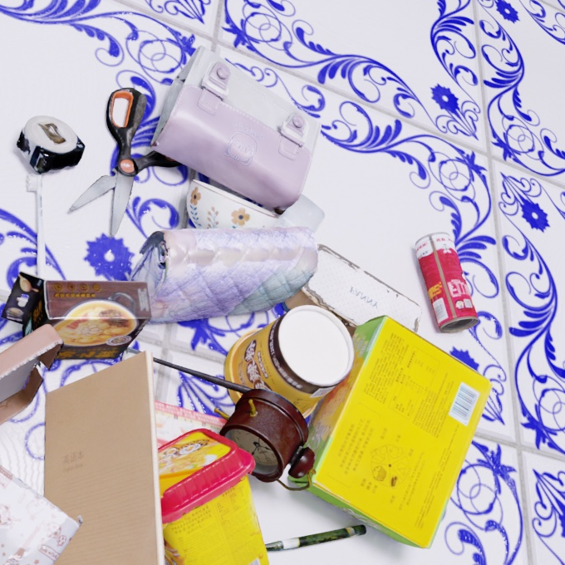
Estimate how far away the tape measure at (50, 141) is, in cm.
89.2
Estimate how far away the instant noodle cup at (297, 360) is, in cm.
84.9
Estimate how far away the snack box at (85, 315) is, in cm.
76.7
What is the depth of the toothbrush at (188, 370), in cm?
81.7
